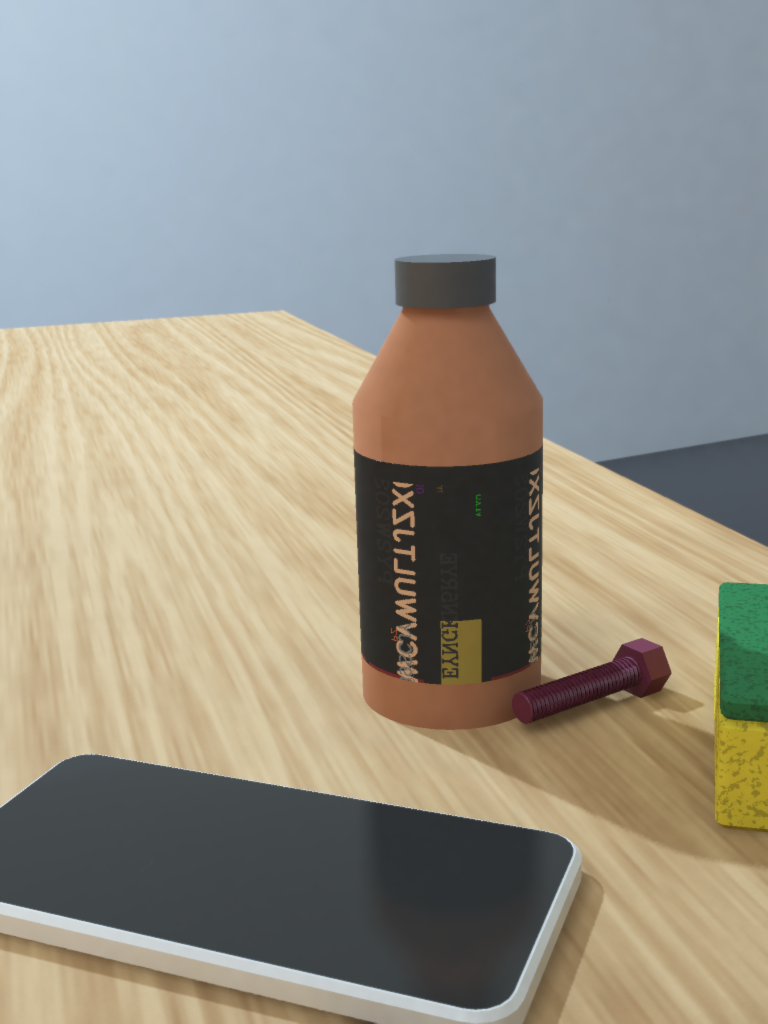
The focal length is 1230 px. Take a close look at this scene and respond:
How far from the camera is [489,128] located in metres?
3.95

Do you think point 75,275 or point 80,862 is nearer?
point 80,862

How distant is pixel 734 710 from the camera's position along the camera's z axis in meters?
0.30

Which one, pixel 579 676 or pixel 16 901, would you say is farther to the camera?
pixel 579 676

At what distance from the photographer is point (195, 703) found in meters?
0.40

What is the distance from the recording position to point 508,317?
4.16m

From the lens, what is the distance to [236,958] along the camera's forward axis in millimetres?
257

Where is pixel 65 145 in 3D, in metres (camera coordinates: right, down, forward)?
(-0.875, -1.006, 3.368)

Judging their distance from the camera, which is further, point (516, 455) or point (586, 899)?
point (516, 455)

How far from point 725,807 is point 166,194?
343.8 cm

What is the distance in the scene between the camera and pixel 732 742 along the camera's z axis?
1.005 feet

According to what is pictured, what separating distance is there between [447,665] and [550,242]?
3.95 metres

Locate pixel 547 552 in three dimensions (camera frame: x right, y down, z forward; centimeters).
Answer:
(7.1, 1.8, 53.6)

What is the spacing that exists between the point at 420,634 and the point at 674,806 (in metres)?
0.09

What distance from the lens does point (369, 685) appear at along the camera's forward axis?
0.39 meters

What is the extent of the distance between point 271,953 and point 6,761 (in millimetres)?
138

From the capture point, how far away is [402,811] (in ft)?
1.02
